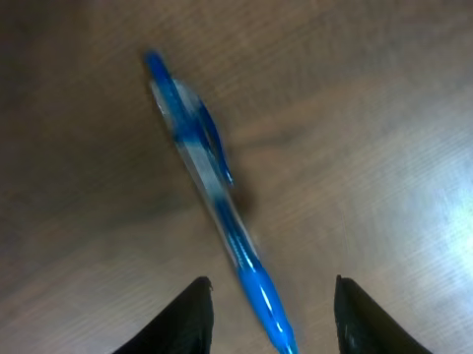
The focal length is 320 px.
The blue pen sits 0.077 m from the gripper's fingertips.
